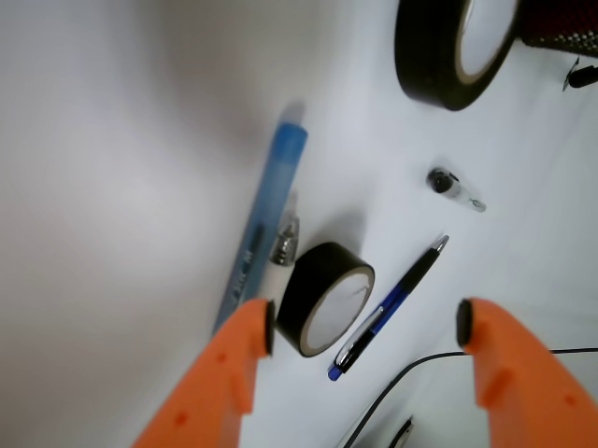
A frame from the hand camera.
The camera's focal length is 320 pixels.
What's the depth to the spot at pixel (203, 82), in mm? No need to be exact.
=> 66
depth of the spot at pixel (122, 240)
In mm, please. No need to be exact.
=> 71
What depth does the camera see the spot at pixel (503, 333) at, in mm? No need to be exact.
=> 76
